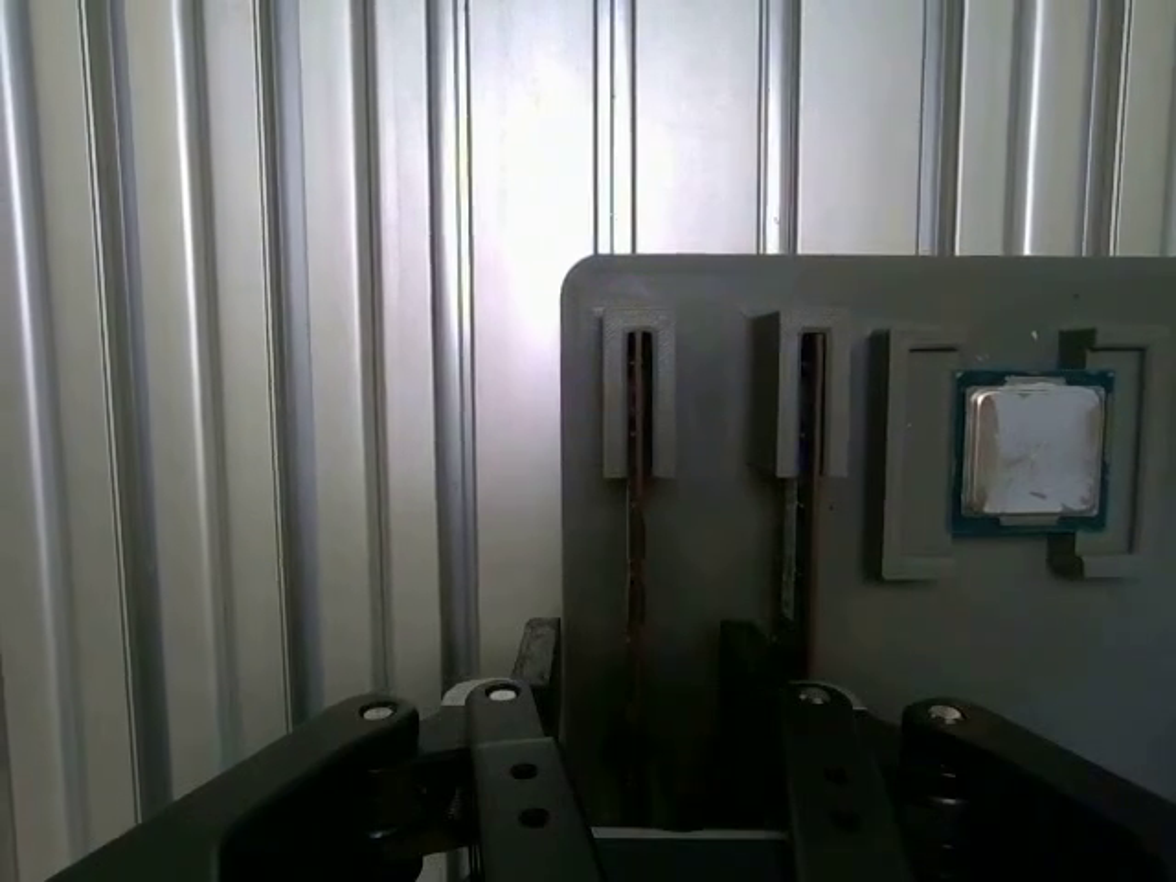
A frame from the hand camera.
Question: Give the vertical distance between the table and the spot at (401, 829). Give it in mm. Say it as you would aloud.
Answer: Seventy-nine millimetres

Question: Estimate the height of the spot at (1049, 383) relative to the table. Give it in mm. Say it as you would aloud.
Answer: Eighteen millimetres

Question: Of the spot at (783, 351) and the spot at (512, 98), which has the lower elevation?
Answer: The spot at (512, 98)

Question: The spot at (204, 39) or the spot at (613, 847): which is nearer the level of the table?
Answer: The spot at (204, 39)

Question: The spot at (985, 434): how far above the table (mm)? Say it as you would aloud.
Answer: Eighteen millimetres

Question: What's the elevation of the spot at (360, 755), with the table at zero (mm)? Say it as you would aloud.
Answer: Eighty-four millimetres

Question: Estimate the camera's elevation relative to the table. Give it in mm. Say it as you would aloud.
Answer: One hundred seventy-five millimetres

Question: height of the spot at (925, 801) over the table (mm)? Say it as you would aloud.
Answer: Eighty millimetres

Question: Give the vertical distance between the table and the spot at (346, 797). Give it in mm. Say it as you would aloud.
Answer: Eighty-six millimetres

